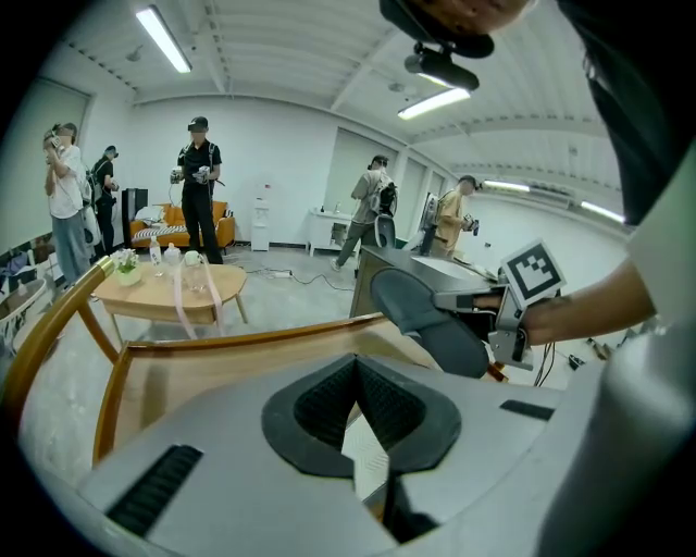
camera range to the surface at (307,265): 2.38m
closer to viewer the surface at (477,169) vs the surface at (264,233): The surface at (264,233)
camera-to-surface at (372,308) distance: 0.71m
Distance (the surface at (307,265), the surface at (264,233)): 0.97m
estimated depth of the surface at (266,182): 2.26m
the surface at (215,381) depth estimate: 0.16m
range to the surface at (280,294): 1.56m
